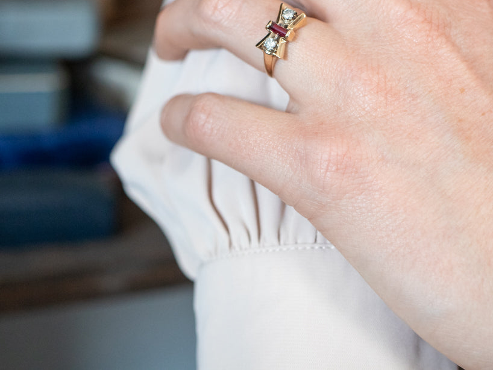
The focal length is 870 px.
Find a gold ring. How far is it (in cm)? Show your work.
Location: (279, 35)
Edge pixels: (264, 66), (294, 8)
Apparent size = √((294 - 264)² + (66 - 8)²) = 65 px
Actual size ≈ 1.9 cm
Distance = focal length · actual size / apparent size = 870 · 1.9 / 65 = 25.4 cm
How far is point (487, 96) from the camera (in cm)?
24.8
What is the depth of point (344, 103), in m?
0.245
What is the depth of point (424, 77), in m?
0.249
